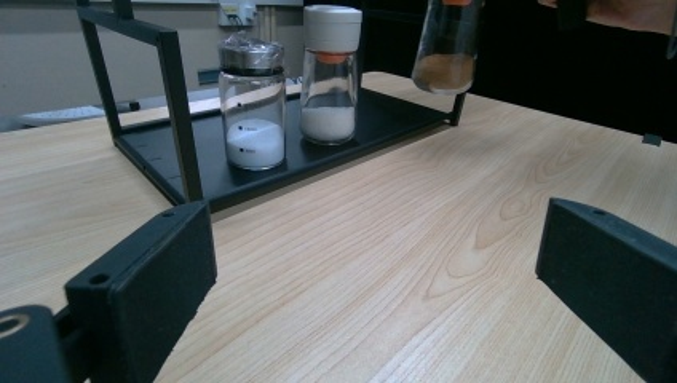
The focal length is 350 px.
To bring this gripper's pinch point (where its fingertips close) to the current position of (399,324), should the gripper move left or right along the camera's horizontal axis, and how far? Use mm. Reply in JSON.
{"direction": "right", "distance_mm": 29}

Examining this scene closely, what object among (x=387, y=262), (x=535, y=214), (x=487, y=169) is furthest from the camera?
(x=487, y=169)

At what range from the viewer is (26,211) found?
29.7cm

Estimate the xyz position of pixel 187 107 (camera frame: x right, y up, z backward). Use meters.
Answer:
(-0.106, 0.060, -0.243)

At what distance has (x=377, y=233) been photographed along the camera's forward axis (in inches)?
11.58

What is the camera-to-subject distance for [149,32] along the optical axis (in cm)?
21.7

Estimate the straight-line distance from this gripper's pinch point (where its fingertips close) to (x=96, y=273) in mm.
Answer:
75

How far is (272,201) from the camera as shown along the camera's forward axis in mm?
328

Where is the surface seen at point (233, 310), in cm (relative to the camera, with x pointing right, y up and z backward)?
(-6.6, -7.5, -22.0)

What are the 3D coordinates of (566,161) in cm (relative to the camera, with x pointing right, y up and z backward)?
(29.7, 4.0, -44.9)

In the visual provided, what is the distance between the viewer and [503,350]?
205mm

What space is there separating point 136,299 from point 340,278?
19.6 centimetres

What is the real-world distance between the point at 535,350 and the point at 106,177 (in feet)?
1.299

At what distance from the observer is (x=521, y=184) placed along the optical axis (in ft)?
1.270

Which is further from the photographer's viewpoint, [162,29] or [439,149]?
[439,149]

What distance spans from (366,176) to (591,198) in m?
0.242

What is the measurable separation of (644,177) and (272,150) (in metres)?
0.445

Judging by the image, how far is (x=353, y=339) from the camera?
0.676ft

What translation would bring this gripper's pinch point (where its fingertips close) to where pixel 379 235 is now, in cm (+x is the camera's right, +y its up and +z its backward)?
(2.5, -2.9, -17.9)

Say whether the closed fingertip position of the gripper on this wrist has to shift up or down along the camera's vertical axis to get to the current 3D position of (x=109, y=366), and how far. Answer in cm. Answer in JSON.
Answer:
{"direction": "down", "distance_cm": 2.3}

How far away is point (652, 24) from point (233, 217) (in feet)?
1.488

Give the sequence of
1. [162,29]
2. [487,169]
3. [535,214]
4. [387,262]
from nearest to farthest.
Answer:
[162,29] < [387,262] < [535,214] < [487,169]

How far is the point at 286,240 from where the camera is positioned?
0.922ft

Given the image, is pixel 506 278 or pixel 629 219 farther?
pixel 629 219

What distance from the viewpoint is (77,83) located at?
1332 mm

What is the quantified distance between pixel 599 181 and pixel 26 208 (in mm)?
591

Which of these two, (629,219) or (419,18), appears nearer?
(629,219)
